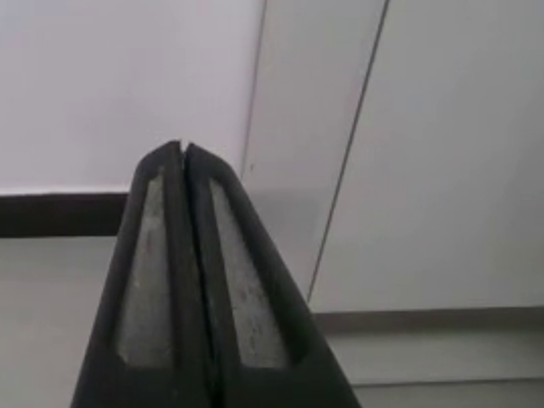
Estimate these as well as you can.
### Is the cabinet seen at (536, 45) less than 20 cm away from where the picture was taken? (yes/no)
no

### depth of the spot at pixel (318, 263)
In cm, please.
about 55.7 cm

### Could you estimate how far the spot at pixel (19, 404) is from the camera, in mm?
about 598 mm

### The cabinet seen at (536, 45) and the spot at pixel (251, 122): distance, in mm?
about 298 mm

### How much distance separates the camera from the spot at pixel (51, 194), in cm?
about 70.6 cm

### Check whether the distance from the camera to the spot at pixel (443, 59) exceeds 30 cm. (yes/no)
yes

